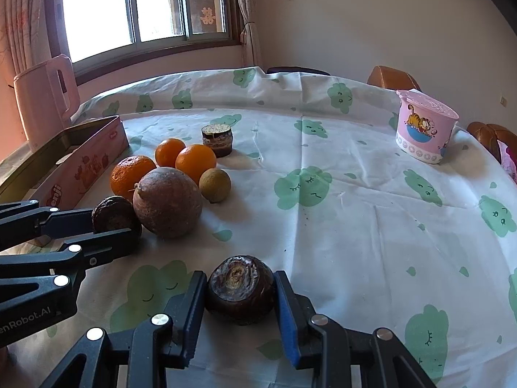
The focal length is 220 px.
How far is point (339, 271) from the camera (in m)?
0.13
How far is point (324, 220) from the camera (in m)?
0.16
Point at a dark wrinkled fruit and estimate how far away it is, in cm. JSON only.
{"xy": [239, 294], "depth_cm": 10.0}
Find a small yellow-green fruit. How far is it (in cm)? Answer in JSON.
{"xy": [213, 184], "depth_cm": 17.2}
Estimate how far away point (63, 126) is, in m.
0.38
